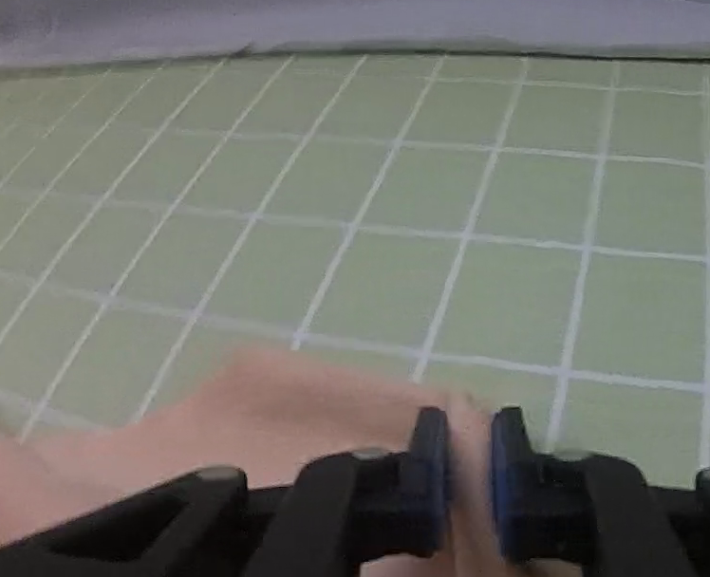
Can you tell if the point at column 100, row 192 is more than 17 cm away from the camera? yes
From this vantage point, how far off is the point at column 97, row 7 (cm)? 37.0 cm
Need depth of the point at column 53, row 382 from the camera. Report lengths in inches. 7.8 in
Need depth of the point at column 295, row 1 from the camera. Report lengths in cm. 31.7 cm
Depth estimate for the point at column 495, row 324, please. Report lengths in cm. 17.6 cm
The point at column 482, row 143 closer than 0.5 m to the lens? yes
